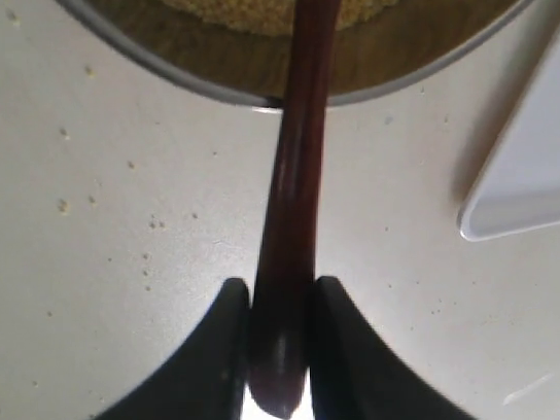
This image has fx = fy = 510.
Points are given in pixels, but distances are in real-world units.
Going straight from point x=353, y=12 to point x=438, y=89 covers 11.5cm.
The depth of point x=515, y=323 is 48.4cm.
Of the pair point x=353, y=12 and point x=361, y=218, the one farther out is point x=361, y=218.
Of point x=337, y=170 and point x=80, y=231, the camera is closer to point x=80, y=231.
